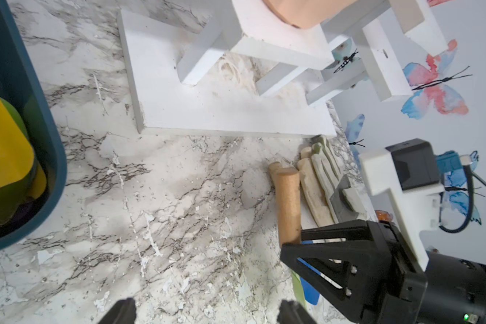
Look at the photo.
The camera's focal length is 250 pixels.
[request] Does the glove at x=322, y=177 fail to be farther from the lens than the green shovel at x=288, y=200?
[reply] no
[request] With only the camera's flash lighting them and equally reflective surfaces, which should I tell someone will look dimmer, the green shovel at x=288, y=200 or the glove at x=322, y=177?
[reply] the glove
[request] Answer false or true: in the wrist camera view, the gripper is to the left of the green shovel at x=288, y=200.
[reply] true
